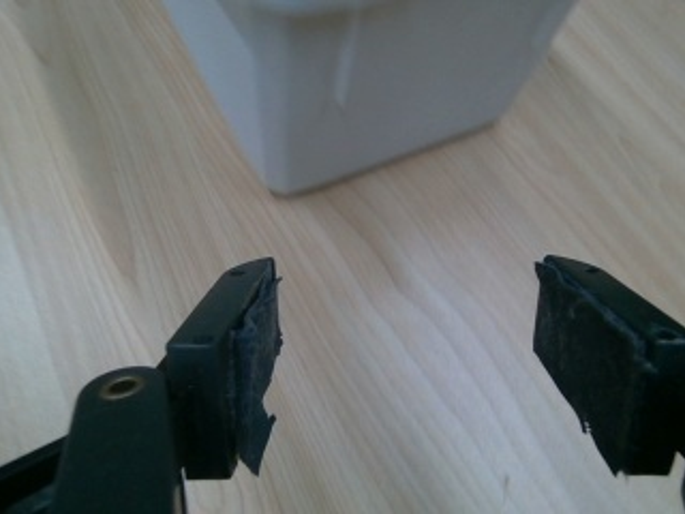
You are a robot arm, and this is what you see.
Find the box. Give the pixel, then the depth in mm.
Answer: x=375, y=88, 200 mm
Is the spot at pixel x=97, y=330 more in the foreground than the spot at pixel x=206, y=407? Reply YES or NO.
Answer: NO
